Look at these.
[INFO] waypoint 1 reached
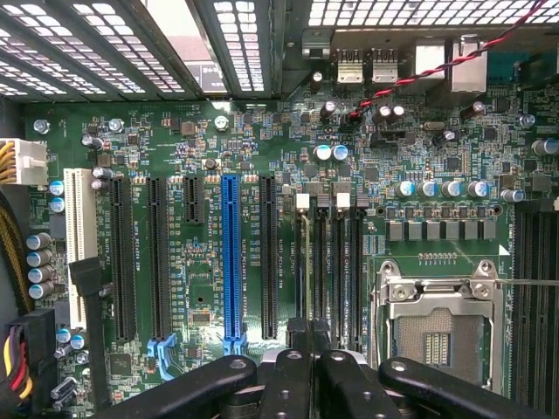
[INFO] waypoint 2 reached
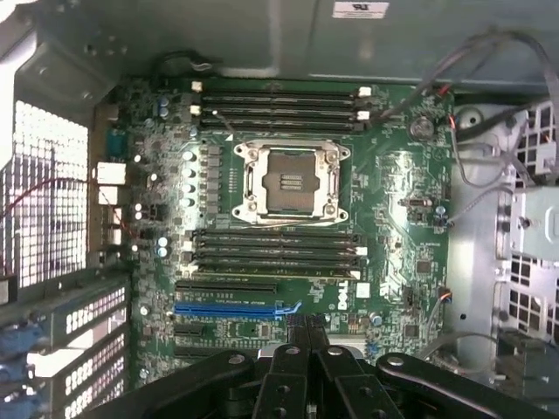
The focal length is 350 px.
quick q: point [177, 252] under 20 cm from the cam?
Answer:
no
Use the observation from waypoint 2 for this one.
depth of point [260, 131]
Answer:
The depth is 31.0 cm.
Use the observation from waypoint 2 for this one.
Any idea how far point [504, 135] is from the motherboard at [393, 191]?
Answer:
The distance is about 12.8 cm.
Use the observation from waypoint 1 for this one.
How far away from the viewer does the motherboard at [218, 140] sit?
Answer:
19.3 cm, roughly.
